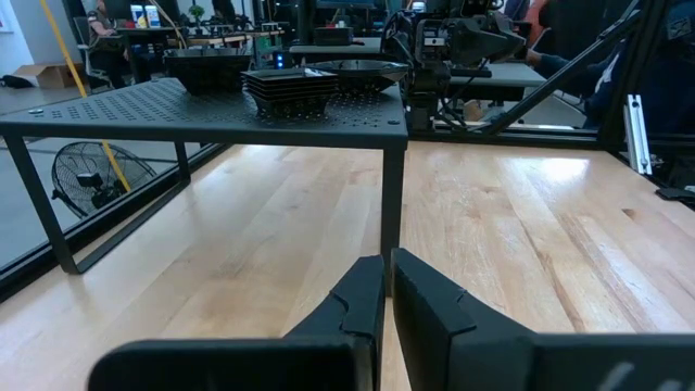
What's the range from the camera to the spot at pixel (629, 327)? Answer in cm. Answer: approximately 29 centimetres
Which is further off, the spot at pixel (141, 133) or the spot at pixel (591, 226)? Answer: the spot at pixel (591, 226)
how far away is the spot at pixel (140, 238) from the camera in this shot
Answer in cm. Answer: approximately 42 centimetres
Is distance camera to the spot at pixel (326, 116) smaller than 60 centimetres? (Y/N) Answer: Y
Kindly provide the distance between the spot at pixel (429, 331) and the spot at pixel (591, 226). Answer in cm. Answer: approximately 47 centimetres
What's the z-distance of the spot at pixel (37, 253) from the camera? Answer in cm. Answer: approximately 36 centimetres
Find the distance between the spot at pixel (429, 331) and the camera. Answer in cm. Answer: approximately 7 centimetres
